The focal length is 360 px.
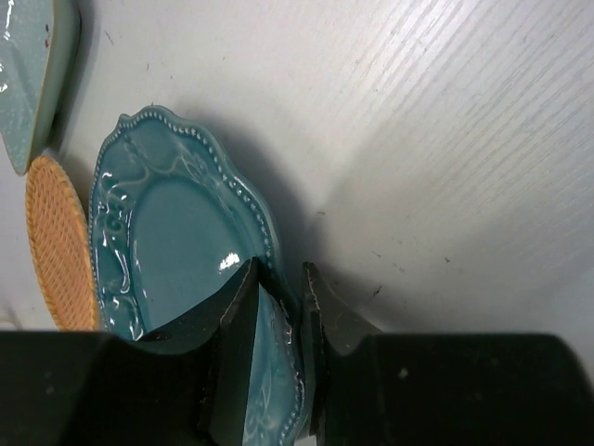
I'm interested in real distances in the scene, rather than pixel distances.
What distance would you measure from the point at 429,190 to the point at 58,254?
0.355m

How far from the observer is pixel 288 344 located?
0.453ft

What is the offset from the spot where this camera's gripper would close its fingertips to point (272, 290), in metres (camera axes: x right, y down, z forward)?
(-0.003, 0.007, -0.010)

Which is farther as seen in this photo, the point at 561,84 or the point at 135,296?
the point at 135,296

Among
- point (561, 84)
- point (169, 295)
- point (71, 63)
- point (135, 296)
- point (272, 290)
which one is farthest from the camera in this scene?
point (71, 63)

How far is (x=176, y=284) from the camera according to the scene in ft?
0.694

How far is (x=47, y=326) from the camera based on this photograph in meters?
0.493

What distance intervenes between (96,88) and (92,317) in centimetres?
18.4

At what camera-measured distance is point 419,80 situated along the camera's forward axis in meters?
0.107

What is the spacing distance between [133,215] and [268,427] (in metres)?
0.150

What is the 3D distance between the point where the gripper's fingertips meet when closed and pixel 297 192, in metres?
0.032

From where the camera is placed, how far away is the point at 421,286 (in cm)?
11.8

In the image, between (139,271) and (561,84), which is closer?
(561,84)

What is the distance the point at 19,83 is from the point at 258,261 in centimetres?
35.4

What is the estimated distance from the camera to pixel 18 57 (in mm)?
327

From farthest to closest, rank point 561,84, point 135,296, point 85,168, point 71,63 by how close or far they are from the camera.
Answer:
1. point 85,168
2. point 71,63
3. point 135,296
4. point 561,84

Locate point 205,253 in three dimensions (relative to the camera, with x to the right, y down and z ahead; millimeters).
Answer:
(-47, 12, 185)

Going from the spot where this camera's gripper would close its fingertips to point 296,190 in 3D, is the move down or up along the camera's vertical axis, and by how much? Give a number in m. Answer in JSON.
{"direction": "up", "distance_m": 0.032}

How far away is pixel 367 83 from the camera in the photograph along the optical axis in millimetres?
118

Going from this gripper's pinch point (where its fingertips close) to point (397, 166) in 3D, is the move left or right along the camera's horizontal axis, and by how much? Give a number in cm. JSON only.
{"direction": "right", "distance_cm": 3.9}

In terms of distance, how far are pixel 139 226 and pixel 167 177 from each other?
0.053 m

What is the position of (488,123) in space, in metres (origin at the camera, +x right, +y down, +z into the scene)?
(0.051, -0.028, 0.097)

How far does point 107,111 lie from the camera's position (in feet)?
0.818

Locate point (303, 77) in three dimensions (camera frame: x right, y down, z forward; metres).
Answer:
(0.002, -0.056, 0.135)

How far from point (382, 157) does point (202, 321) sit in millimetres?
76

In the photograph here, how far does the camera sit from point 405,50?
108 mm

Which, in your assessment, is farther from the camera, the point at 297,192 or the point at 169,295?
the point at 169,295
